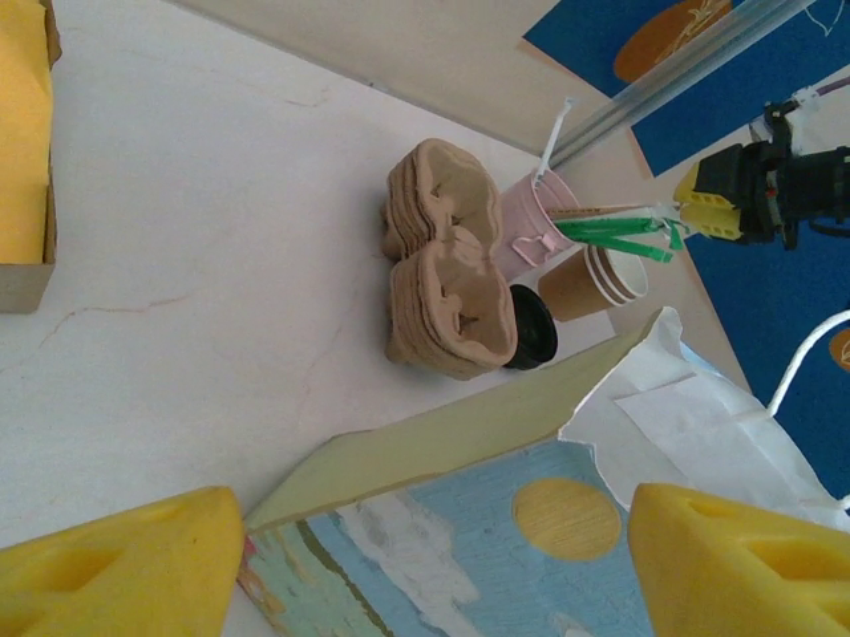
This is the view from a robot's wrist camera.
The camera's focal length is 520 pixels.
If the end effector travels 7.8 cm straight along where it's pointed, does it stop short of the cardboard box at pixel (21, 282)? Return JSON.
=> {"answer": true}
